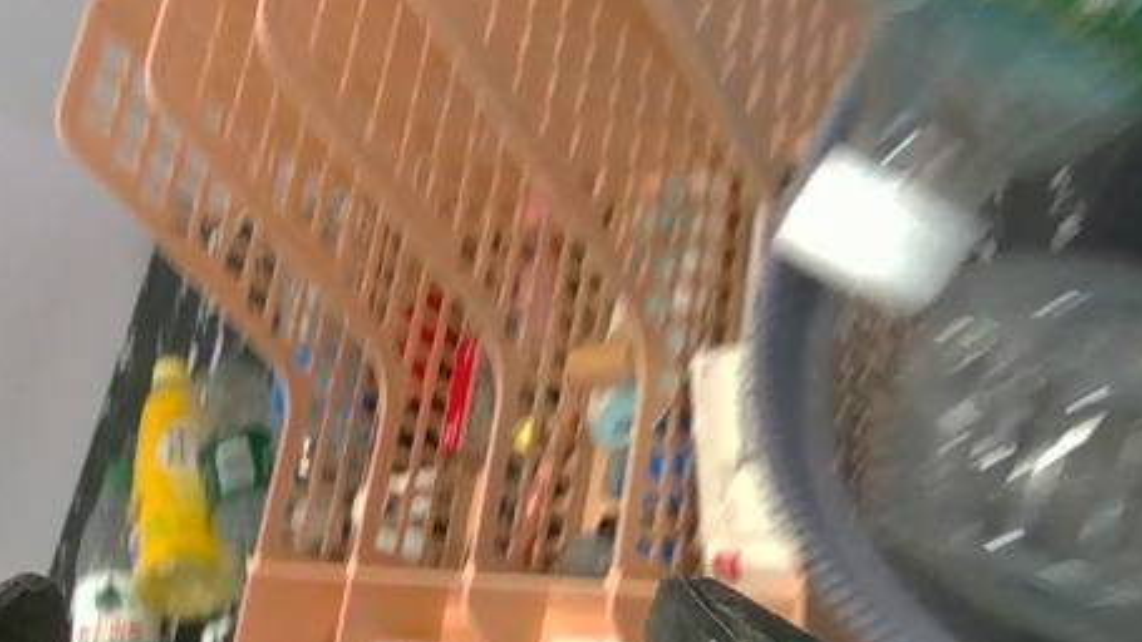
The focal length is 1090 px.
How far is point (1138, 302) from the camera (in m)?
0.179
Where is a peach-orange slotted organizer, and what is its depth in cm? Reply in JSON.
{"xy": [312, 56], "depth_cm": 45.2}
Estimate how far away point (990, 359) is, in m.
0.191
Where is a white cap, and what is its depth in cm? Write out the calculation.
Location: (874, 231)
Opposite edges: (799, 196), (953, 275)
Size in pixels = sqrt((953 - 799)^2 + (275 - 196)^2) = 173 px
Real size: about 3.0 cm
Depth = focal length * real size / size in pixels = 1090 * 3.0 / 173 = 18.9 cm
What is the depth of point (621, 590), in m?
0.455
